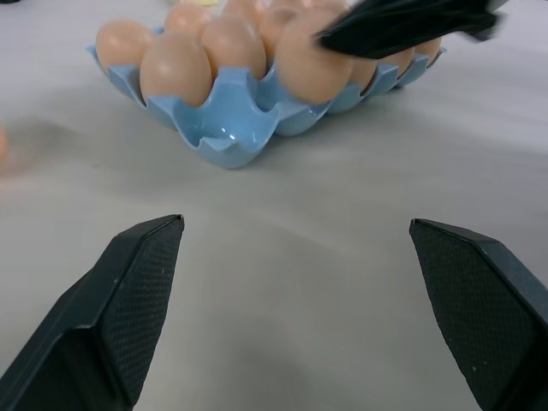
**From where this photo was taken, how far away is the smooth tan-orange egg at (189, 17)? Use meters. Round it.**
0.20 m or so.

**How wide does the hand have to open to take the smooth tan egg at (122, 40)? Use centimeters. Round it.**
Something like 3 cm.

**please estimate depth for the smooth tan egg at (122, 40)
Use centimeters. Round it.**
About 18 cm from the camera.

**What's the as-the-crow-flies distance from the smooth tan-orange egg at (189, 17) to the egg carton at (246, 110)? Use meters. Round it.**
Approximately 0.08 m.

